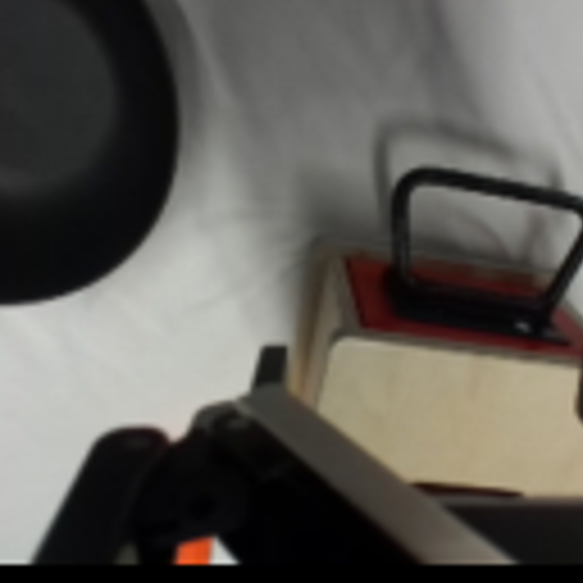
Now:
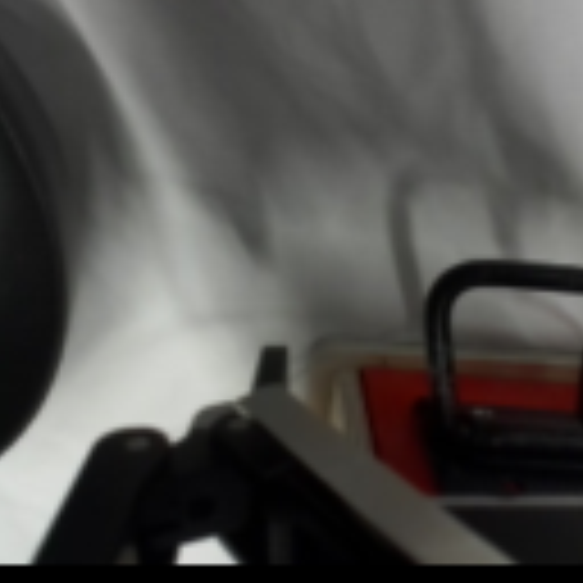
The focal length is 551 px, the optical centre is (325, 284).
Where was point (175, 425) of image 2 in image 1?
[211, 296]
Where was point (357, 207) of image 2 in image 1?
[352, 140]
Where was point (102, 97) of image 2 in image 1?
[190, 52]
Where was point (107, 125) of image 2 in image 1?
[191, 71]
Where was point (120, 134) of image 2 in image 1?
[199, 78]
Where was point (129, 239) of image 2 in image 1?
[196, 151]
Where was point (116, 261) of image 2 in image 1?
[185, 167]
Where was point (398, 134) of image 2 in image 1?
[382, 91]
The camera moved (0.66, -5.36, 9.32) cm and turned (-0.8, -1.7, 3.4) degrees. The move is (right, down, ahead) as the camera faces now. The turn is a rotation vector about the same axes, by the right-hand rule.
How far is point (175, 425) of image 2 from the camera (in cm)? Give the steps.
Match in image 1: (211, 296)
Lens distortion: small
Without the rotation = (211, 296) rotated by (0.8, 1.7, -3.4) degrees = (229, 294)
Parallax in y = 294 - 425 = -131 px
Pixels from centre = 294 - 284 = 10 px
Depth = (focal length × move down - pixels from centre × move ahead) / parallax = (551 × (-5.36) - 10 × 9.32) / (-131) = (-2953.36 - 93.2) / (-131) = -3046.56 / (-131) = 23.3 cm
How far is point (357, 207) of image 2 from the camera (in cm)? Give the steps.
Match in image 1: (352, 140)
Lens distortion: small
Without the rotation = (352, 140) rotated by (0.8, 1.7, -3.4) degrees = (360, 130)
Parallax in y = 130 - 207 = -77 px
Pixels from centre = 130 - 284 = -154 px
Depth = (focal length × move down - pixels from centre × move ahead) / parallax = (551 × (-5.36) - (-154) × 9.32) / (-77) = (-2953.36 - (-1435.28)) / (-77) = -1518.08 / (-77) = 19.7 cm
